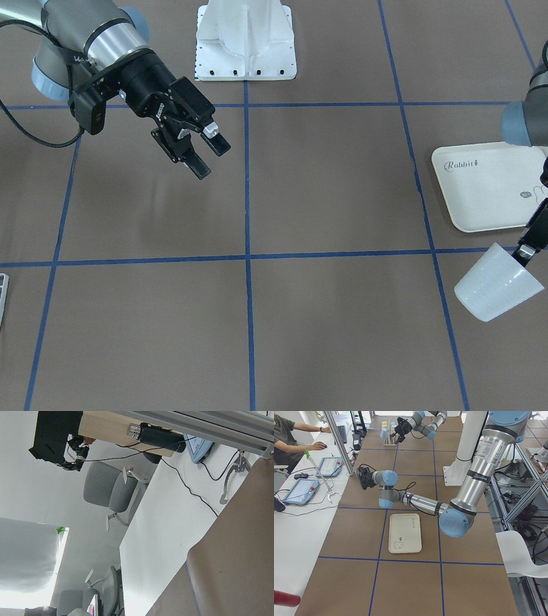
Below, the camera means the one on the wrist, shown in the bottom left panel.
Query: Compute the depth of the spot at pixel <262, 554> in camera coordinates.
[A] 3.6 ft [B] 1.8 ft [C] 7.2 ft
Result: B
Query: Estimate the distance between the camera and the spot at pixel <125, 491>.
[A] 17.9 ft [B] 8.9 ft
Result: B
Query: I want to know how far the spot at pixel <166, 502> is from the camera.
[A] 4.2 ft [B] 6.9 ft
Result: A
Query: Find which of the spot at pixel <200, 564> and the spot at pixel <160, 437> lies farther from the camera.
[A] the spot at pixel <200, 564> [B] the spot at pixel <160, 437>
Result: B
